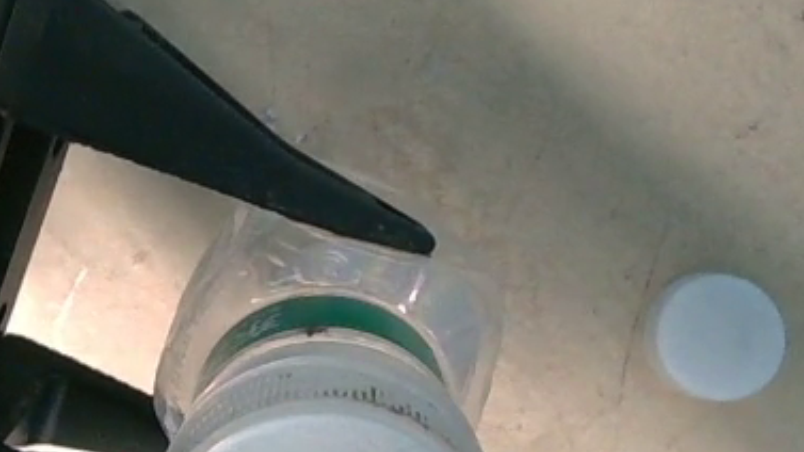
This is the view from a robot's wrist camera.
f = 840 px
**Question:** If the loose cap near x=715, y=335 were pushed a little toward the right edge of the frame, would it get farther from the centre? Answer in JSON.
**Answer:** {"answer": "yes"}

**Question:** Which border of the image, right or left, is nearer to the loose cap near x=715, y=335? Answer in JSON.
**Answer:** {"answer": "right"}

